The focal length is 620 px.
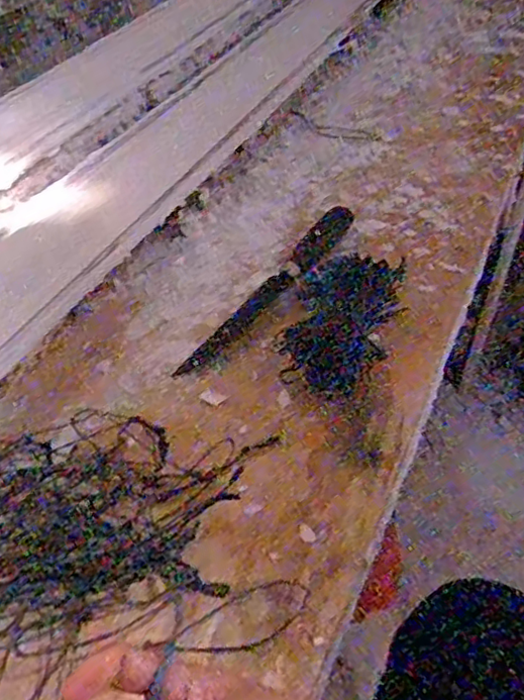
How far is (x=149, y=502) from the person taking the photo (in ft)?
1.414

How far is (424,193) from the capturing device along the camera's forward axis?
2.398ft

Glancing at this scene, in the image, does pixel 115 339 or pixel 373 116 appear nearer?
pixel 115 339

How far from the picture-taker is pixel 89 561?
0.403 meters

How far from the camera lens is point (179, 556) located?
0.408 metres

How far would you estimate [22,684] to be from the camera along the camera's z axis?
0.360 metres

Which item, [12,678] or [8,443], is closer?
[12,678]

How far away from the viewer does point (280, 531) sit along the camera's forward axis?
42.5cm

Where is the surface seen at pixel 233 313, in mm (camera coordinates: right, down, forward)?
(-27, -35, 581)

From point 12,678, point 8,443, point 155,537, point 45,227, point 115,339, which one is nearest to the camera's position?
point 12,678

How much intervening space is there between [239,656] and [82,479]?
0.158 m

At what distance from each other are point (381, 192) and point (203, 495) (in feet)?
1.511

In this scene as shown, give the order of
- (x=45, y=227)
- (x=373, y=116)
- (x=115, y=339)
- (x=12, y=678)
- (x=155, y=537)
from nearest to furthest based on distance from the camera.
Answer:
(x=12, y=678)
(x=155, y=537)
(x=115, y=339)
(x=45, y=227)
(x=373, y=116)

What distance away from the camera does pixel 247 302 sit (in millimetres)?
592

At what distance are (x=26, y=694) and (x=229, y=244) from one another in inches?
17.31

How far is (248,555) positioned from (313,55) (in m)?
0.834

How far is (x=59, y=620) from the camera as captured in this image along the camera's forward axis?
38.1cm

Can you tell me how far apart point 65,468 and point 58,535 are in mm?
50

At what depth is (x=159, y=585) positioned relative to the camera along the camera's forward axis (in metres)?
0.395

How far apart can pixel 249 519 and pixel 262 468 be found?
0.041 metres

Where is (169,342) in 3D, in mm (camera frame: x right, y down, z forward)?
(-84, -7, 560)

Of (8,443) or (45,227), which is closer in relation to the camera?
(8,443)

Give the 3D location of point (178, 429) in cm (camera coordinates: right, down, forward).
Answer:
(-6.4, 6.0, 47.8)
